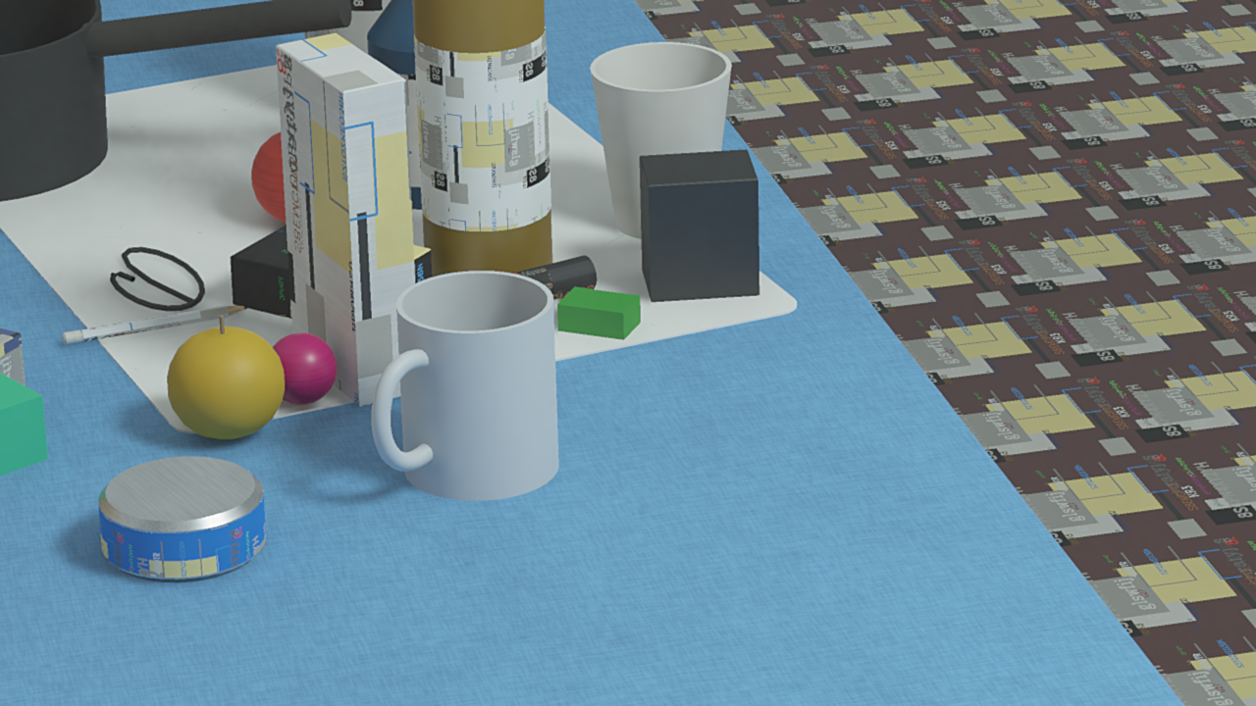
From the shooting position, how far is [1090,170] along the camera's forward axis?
16.427ft

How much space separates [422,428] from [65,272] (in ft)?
1.262

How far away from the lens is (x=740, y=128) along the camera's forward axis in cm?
514.7

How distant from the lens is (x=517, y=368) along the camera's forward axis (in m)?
2.360

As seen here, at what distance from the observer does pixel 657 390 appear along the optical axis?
2.507m

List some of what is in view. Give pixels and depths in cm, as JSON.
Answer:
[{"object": "cup", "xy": [655, 112], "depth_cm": 265.6}]

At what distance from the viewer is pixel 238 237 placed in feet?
8.928

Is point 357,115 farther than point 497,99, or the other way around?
point 497,99

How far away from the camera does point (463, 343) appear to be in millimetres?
2347

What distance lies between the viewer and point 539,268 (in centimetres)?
261.3

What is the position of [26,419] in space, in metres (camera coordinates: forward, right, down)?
(2.426, -0.324, 0.036)

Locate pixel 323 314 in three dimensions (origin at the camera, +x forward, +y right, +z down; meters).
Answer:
(2.510, -0.170, -0.022)

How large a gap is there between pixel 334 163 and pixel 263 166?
0.270 m

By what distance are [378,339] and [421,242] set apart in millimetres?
233

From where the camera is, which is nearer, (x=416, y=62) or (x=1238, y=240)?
(x=416, y=62)

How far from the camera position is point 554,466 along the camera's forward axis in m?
2.409

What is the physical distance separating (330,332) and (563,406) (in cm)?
13.7

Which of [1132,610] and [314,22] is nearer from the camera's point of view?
[314,22]
